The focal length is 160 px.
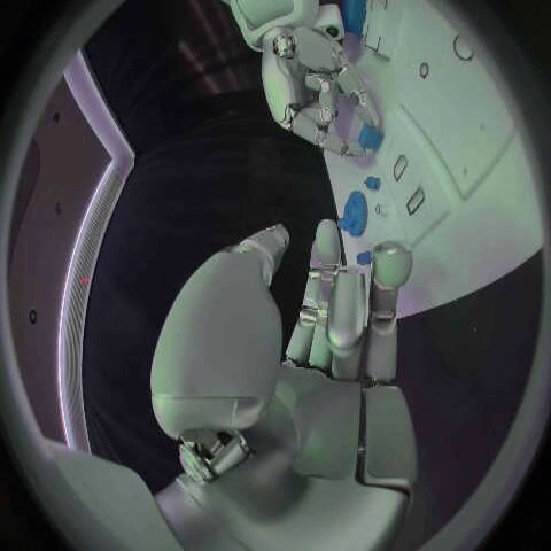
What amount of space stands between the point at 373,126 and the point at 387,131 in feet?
0.066

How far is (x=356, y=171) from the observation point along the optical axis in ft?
0.701

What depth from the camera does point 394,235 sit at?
146 millimetres

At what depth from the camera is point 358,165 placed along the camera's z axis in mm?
205

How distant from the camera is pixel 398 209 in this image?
132mm

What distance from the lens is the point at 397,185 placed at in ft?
0.416

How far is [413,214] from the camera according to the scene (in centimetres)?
11.0

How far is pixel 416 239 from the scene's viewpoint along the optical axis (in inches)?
4.40

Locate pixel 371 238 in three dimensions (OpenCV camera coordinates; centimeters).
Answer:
(13.3, -4.3, 19.6)

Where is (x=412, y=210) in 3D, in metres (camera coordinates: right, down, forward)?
(0.130, -0.051, 0.111)

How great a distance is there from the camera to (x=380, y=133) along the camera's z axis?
0.135 metres

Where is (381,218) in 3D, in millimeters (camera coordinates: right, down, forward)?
(132, -58, 167)

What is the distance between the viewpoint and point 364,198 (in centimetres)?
19.9
